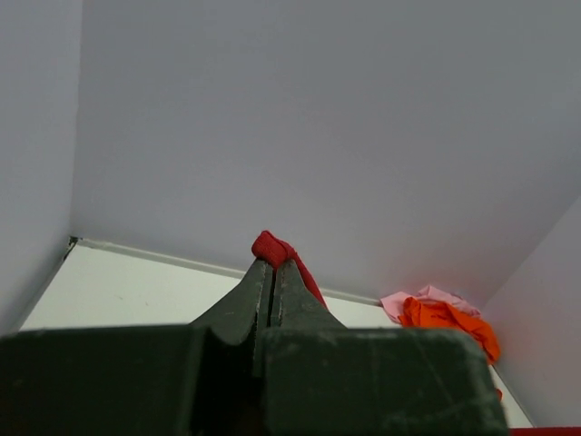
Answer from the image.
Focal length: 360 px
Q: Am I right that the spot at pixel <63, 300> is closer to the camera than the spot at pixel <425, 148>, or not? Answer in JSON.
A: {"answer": true}
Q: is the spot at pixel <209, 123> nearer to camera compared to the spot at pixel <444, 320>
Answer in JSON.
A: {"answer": true}
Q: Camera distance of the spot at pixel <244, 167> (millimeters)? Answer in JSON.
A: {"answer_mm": 776}
